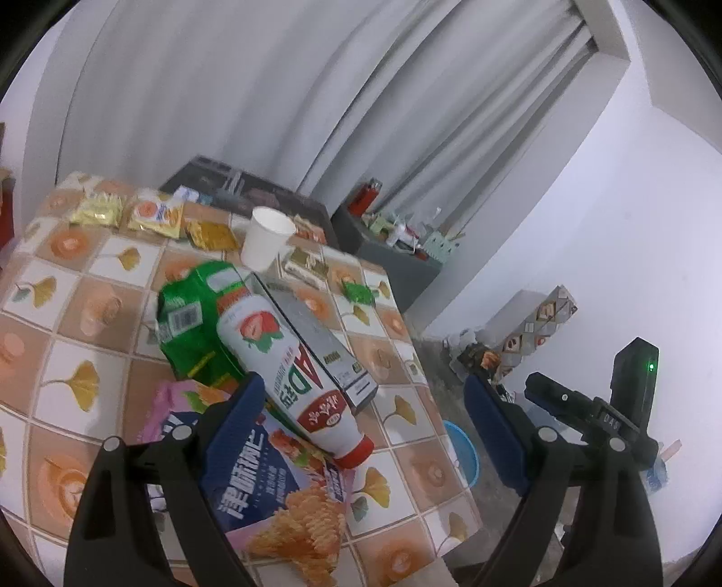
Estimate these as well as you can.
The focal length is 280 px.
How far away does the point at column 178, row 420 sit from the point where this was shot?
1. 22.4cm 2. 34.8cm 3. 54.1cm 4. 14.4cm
4
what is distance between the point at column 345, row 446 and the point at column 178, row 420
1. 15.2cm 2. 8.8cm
1
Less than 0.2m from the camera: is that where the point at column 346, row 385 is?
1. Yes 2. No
2
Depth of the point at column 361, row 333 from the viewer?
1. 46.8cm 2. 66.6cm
1
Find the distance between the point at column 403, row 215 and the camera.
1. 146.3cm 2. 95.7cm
1
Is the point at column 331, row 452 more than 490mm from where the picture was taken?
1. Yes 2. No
2
